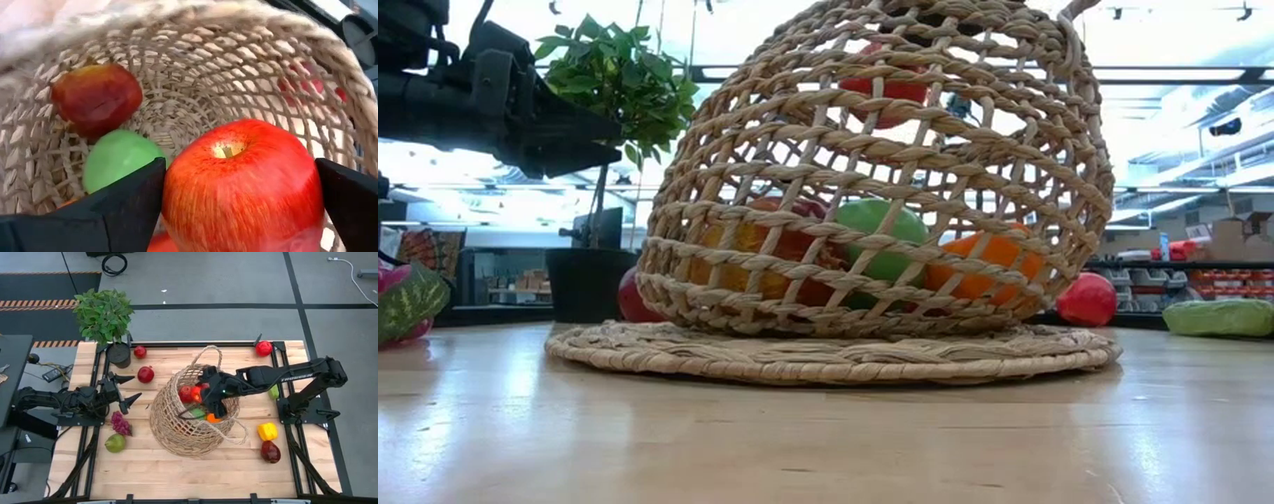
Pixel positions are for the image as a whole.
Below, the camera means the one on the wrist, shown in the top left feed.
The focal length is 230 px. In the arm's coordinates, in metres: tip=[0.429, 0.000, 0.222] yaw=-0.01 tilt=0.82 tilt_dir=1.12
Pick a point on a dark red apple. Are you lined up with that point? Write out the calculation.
Dark red apple: pixel (96, 98)
Where the gripper would land if it went straight down: (244, 166)
Offset right in the picture: about -0.086 m
Offset up in the picture: about 0.086 m
Picture right, in the arm's axes = (cos(yaw), sin(yaw)) = (cos(-0.01), sin(-0.01)) = (1.000, -0.010)
Picture up, in the arm's axes = (-sin(yaw), cos(yaw)) = (0.010, 1.000)
Move = offset right * picture right + offset up * picture up = -0.086 * (1.000, -0.010) + 0.086 * (0.010, 1.000) = (-0.085, 0.087) m
Target = tip + move = (0.429, 0.000) + (-0.085, 0.087) = (0.344, 0.087) m
Distance to move = sqrt((-0.085)^2 + 0.087^2) = 0.122 m
Lined up (within 0.02 m)? 0.122 >= 0.02, so no
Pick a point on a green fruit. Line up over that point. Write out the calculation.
Green fruit: pixel (115, 160)
Where the gripper would land if it went straight down: (244, 166)
Offset right in the picture: about -0.058 m
Offset up in the picture: about 0.024 m
Picture right, in the arm's axes = (cos(yaw), sin(yaw)) = (cos(-0.01), sin(-0.01)) = (1.000, -0.010)
Picture up, in the arm's axes = (-sin(yaw), cos(yaw)) = (0.010, 1.000)
Move = offset right * picture right + offset up * picture up = -0.058 * (1.000, -0.010) + 0.024 * (0.010, 1.000) = (-0.058, 0.025) m
Target = tip + move = (0.429, 0.000) + (-0.058, 0.025) = (0.371, 0.025) m
Distance to move = sqrt((-0.058)^2 + 0.025^2) = 0.063 m
Already lined up (within 0.02 m)? 0.063 >= 0.02, so no
